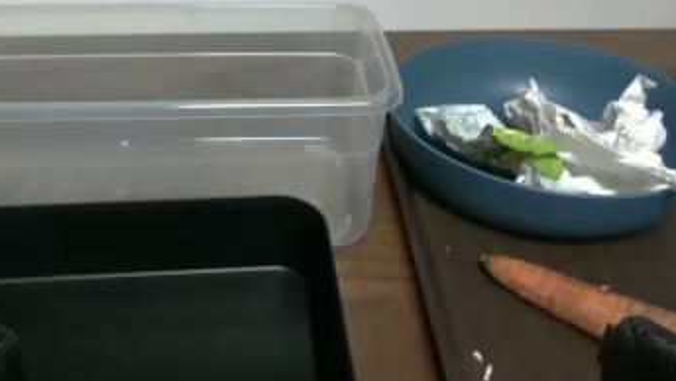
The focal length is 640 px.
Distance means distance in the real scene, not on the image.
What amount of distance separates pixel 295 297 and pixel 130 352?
83 mm

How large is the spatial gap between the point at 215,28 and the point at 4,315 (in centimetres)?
20.7

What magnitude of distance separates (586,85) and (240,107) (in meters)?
0.29

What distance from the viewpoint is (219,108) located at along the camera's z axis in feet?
0.97

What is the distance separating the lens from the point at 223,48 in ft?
1.34

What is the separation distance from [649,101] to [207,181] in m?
0.31

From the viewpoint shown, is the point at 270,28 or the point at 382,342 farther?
the point at 270,28

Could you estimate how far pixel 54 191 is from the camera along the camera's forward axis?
31.8cm

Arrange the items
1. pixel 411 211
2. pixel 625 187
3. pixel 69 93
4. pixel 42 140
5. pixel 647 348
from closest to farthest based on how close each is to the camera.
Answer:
pixel 647 348 < pixel 42 140 < pixel 625 187 < pixel 411 211 < pixel 69 93

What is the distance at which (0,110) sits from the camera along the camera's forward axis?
28.2cm

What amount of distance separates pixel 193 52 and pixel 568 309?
0.27 meters

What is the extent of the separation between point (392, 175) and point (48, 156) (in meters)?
0.21

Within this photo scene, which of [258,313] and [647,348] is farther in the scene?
[258,313]

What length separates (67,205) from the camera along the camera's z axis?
1.050 ft

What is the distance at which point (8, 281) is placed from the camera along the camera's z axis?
1.073 feet

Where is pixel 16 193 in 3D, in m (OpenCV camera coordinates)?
(-0.162, 0.001, 0.316)

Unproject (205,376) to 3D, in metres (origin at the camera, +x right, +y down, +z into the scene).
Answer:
(-0.059, 0.081, 0.289)

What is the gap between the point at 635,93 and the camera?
0.40m

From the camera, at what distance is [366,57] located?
0.37m

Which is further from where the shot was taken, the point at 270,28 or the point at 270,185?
the point at 270,28

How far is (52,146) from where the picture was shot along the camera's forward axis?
0.30 metres

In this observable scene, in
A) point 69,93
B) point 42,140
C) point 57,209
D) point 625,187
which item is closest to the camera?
point 42,140

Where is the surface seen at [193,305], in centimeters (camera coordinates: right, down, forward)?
(-7.2, 5.7, 32.1)
